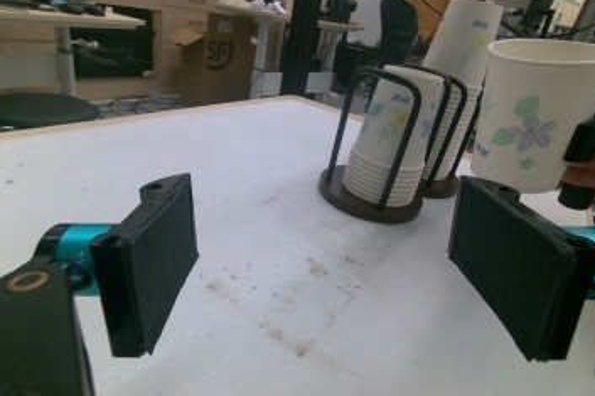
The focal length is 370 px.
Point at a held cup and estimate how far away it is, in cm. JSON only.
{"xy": [536, 110], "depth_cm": 20.3}
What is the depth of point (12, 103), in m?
1.044
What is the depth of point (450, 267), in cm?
29.6
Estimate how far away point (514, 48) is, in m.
0.232
